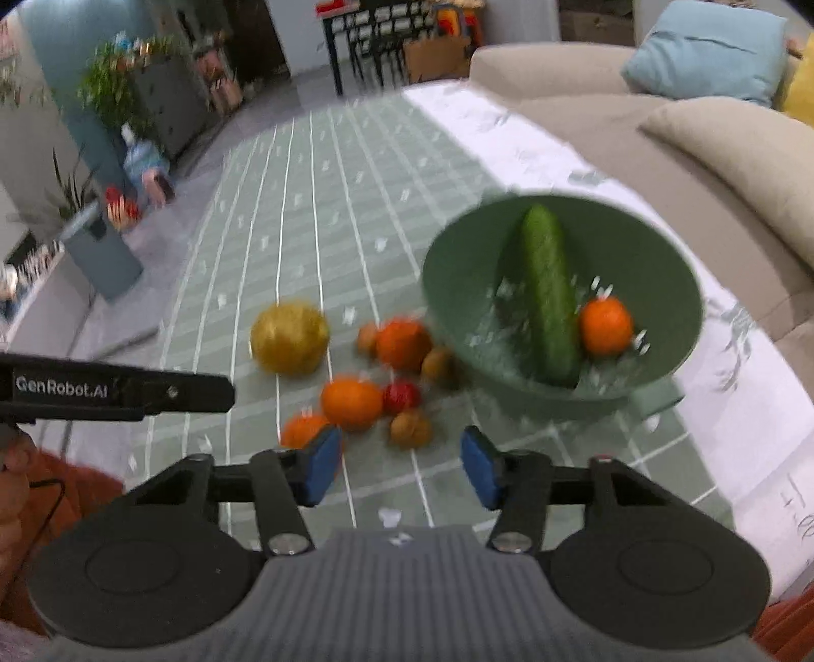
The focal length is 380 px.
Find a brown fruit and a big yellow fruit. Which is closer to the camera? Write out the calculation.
Brown fruit: at (411, 429), depth ~ 24.6 cm
Big yellow fruit: at (288, 337), depth ~ 27.9 cm
Compare the depths: 24.6 < 27.9
Answer: brown fruit
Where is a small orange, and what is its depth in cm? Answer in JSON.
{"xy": [605, 326], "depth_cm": 24.8}
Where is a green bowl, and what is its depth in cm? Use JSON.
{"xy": [458, 284], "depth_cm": 29.3}
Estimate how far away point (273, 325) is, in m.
0.281
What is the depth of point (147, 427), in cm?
31.7
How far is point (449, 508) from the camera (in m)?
0.227
